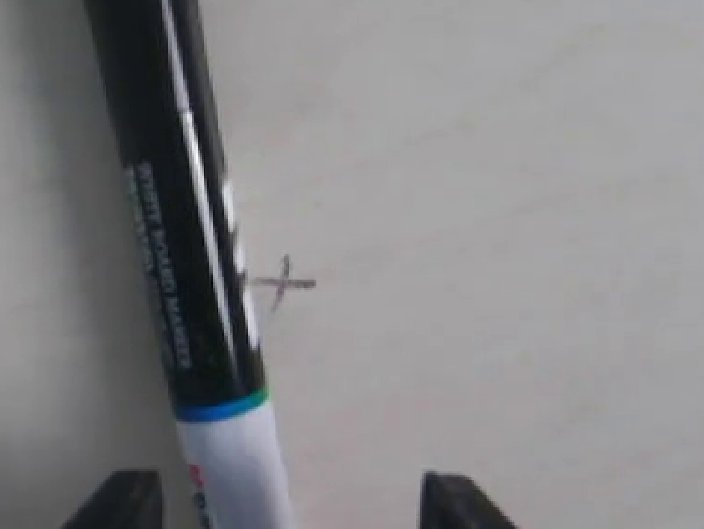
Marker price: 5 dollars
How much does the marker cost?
The marker costs 5 dollars.
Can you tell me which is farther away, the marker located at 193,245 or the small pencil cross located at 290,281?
The small pencil cross.
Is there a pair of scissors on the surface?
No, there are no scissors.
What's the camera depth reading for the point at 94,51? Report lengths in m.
0.134 m.
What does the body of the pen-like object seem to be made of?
It seems to be made of smooth, shiny plastic.
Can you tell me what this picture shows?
A black and white board marker lies on a pale surface beside a small hand-drawn cross, with two dark gripper tips at the bottom edge.
